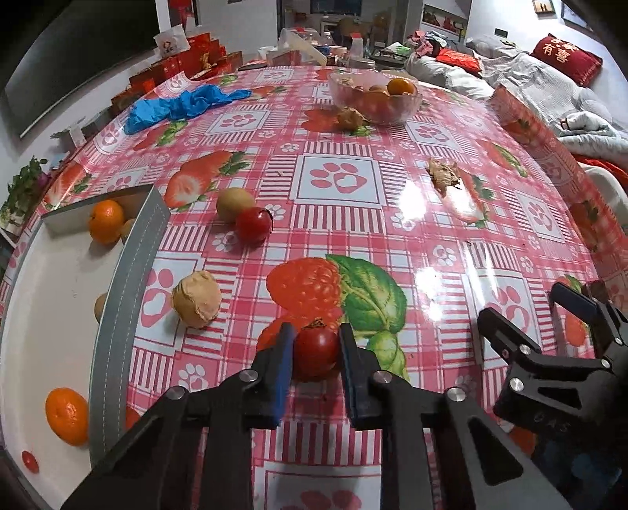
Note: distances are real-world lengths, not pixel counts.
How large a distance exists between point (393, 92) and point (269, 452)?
1.255ft

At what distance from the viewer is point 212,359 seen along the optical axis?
12.0 centimetres

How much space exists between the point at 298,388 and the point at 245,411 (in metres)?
0.055

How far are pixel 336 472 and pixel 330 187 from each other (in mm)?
197

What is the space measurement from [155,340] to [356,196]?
17.9cm

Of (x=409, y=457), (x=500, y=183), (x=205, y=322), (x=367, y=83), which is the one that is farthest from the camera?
(x=367, y=83)

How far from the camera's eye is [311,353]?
0.107 metres

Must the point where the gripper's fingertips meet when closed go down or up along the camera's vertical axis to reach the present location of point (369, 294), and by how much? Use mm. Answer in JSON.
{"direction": "up", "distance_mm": 19}

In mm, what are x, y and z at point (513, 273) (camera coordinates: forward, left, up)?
(151, -163, -4)

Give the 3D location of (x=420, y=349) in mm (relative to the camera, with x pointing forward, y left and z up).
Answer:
(125, -60, -47)

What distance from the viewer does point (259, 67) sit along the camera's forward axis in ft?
1.760

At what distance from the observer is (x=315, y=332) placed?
11.2cm

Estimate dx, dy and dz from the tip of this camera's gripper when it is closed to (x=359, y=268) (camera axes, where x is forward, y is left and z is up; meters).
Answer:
(0.021, -0.027, 0.034)

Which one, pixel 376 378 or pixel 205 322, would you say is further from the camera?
pixel 205 322

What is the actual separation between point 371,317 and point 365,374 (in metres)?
0.057

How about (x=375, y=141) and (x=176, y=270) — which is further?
(x=375, y=141)

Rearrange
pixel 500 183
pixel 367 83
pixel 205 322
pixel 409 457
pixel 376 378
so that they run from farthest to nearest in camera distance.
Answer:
pixel 367 83, pixel 500 183, pixel 205 322, pixel 376 378, pixel 409 457

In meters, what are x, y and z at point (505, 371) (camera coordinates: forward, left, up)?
(0.113, -0.125, -0.068)

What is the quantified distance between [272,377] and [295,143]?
224 mm

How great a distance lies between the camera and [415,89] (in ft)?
0.800

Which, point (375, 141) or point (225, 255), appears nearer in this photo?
point (225, 255)

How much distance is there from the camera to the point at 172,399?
60 millimetres

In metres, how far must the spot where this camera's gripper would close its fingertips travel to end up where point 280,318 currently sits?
0.022

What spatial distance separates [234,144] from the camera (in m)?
0.229

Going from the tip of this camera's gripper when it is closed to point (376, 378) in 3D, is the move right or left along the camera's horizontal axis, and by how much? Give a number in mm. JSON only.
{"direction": "right", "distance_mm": 21}

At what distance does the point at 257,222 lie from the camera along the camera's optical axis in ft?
0.489

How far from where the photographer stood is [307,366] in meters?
0.108
